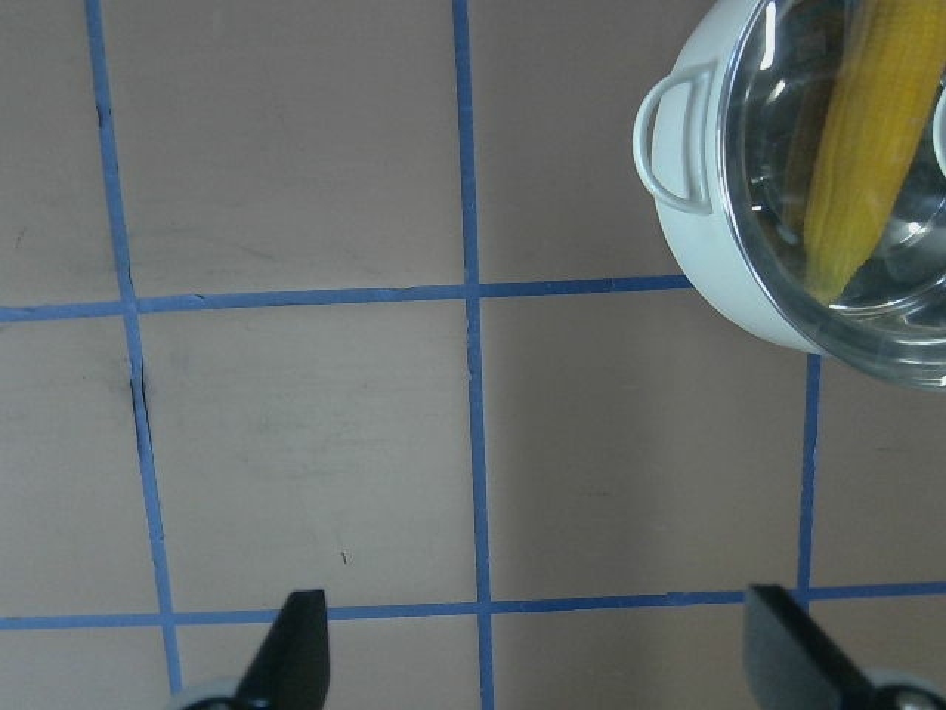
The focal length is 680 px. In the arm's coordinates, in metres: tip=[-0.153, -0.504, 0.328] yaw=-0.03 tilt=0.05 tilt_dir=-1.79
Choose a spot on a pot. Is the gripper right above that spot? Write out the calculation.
Pot: pixel (727, 132)
Where the gripper would land: (499, 367)
Error right in the picture: about 0.108 m
Error up in the picture: about 0.137 m
Picture right, in the arm's axes = (cos(yaw), sin(yaw)) = (cos(-0.03), sin(-0.03)) = (1.000, -0.030)
Picture up, in the arm's axes = (-sin(yaw), cos(yaw)) = (0.030, 1.000)
Move = error right * picture right + error up * picture up = 0.108 * (1.000, -0.030) + 0.137 * (0.030, 1.000) = (0.112, 0.134) m
Goal = tip + move = (-0.153, -0.504) + (0.112, 0.134) = (-0.041, -0.370) m
Length of the move = sqrt(0.112^2 + 0.134^2) = 0.175 m
Lined up (within 0.02 m)? 0.175 >= 0.02, so no
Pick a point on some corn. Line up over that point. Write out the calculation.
Corn: pixel (895, 55)
Where the gripper would land: (499, 367)
Error right in the picture: about 0.210 m
Error up in the picture: about 0.183 m
Picture right, in the arm's axes = (cos(yaw), sin(yaw)) = (cos(-0.03), sin(-0.03)) = (1.000, -0.030)
Picture up, in the arm's axes = (-sin(yaw), cos(yaw)) = (0.030, 1.000)
Move = error right * picture right + error up * picture up = 0.210 * (1.000, -0.030) + 0.183 * (0.030, 1.000) = (0.215, 0.177) m
Goal = tip + move = (-0.153, -0.504) + (0.215, 0.177) = (0.062, -0.327) m
Length of the move = sqrt(0.215^2 + 0.177^2) = 0.278 m
Lined up already (within 0.02 m)? 0.278 >= 0.02, so no
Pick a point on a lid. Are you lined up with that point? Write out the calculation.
Lid: pixel (832, 141)
Where the gripper would land: (499, 367)
Error right in the picture: about 0.187 m
Error up in the picture: about 0.142 m
Picture right, in the arm's axes = (cos(yaw), sin(yaw)) = (cos(-0.03), sin(-0.03)) = (1.000, -0.030)
Picture up, in the arm's axes = (-sin(yaw), cos(yaw)) = (0.030, 1.000)
Move = error right * picture right + error up * picture up = 0.187 * (1.000, -0.030) + 0.142 * (0.030, 1.000) = (0.191, 0.136) m
Goal = tip + move = (-0.153, -0.504) + (0.191, 0.136) = (0.038, -0.368) m
Length of the move = sqrt(0.191^2 + 0.136^2) = 0.234 m
Lined up (within 0.02 m)? 0.234 >= 0.02, so no
